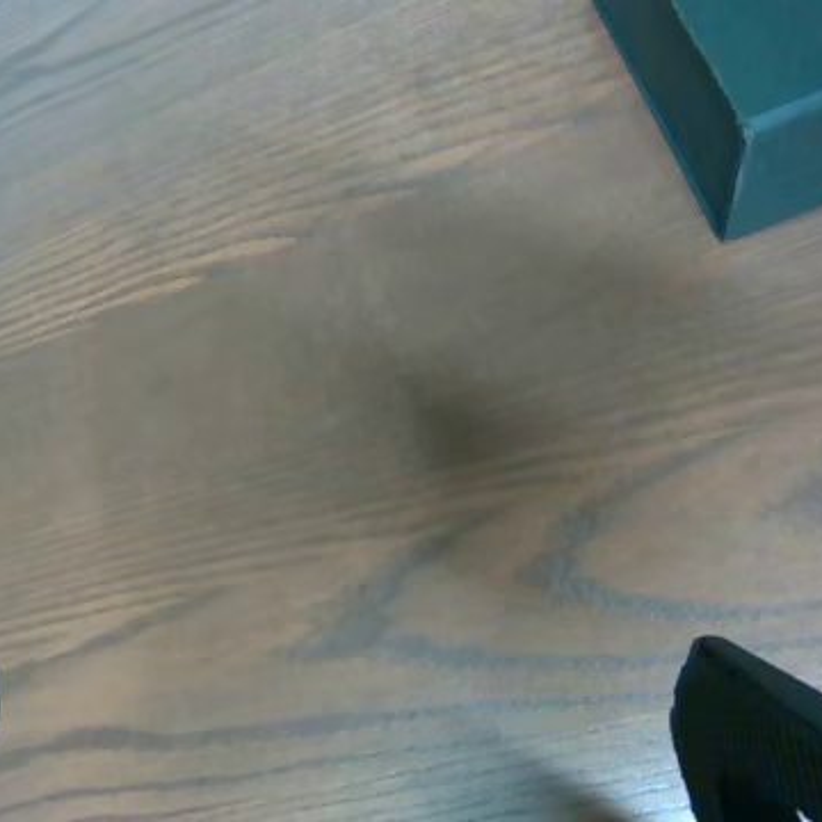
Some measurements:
Relative to the jaws, the side-to-side position of the box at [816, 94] is 0.177 m right.
Projected onto the approach axis, the distance from the fingertips to the box comes to 0.220 m.
Viewed through the wrist-mounted camera, the box is displaced vertically from the gripper's boresight by 0.058 m up.
